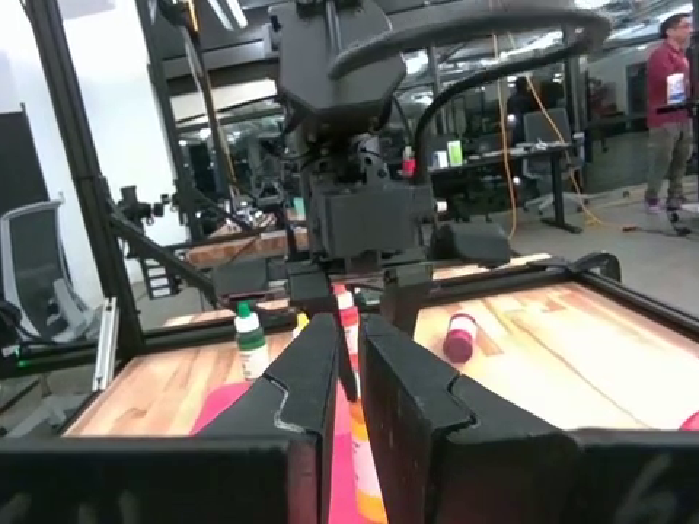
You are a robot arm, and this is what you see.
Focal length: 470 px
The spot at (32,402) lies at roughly 259.6 centimeters from the camera.
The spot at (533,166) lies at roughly 495.3 centimeters from the camera.
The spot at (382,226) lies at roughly 24.9 centimeters from the camera.
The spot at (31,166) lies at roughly 298.7 centimeters from the camera.
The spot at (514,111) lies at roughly 476.6 centimeters from the camera.
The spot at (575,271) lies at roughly 77.6 centimeters from the camera.
